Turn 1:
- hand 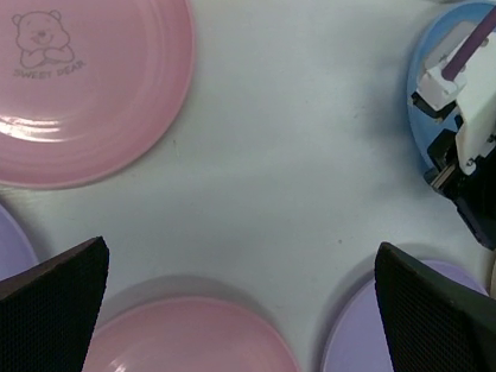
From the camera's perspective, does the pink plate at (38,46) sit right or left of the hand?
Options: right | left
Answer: left
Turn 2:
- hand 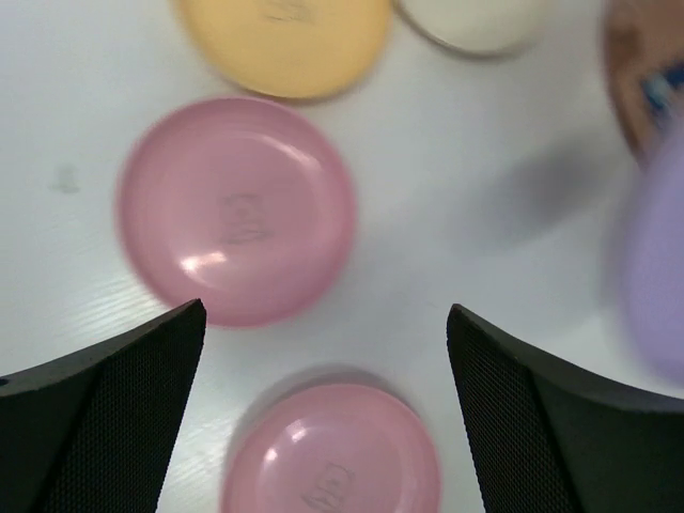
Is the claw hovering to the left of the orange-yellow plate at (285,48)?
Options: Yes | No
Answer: No
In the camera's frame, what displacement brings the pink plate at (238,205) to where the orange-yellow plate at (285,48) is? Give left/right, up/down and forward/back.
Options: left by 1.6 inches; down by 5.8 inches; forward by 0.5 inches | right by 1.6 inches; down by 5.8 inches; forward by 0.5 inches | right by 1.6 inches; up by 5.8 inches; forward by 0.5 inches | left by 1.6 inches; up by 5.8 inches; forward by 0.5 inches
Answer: right by 1.6 inches; up by 5.8 inches; forward by 0.5 inches
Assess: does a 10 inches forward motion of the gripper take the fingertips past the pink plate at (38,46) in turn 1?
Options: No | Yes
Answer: Yes
